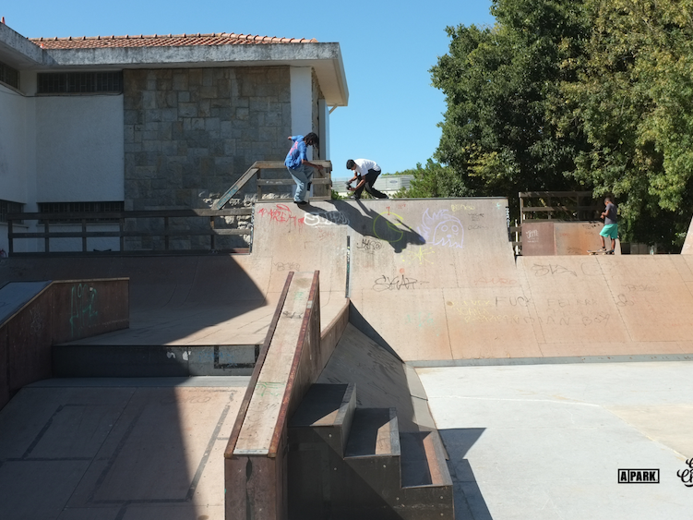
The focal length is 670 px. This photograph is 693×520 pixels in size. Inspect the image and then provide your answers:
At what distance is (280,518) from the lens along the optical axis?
3542 millimetres

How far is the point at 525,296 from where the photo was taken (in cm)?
1066

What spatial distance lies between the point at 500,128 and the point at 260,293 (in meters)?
11.6

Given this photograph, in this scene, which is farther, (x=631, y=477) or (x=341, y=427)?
(x=631, y=477)

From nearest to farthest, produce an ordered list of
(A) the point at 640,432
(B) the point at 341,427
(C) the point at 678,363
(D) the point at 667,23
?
(B) the point at 341,427
(A) the point at 640,432
(C) the point at 678,363
(D) the point at 667,23

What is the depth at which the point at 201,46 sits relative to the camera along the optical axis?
56.0ft

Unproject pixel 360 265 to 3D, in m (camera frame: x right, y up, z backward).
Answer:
(0.24, -0.09, -11.35)

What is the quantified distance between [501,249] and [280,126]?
26.5 feet

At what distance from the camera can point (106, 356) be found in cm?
529

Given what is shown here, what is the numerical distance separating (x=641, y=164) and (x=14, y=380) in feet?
54.9

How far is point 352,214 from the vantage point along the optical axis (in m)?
12.0

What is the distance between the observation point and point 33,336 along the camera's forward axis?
5144mm

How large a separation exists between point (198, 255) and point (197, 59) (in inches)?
274

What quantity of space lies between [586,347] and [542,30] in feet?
42.9

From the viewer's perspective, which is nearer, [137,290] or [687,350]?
[687,350]

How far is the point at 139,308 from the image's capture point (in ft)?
34.9

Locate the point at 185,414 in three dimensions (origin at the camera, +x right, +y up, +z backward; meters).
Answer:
(-1.06, -1.02, -4.49)

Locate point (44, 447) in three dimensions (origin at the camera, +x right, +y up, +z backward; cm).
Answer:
(-188, -117, -430)

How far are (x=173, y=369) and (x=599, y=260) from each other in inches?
328

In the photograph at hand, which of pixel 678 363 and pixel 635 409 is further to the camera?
pixel 678 363

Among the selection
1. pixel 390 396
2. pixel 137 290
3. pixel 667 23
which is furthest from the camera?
pixel 667 23

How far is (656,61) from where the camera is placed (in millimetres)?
16376

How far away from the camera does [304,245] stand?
38.8 feet
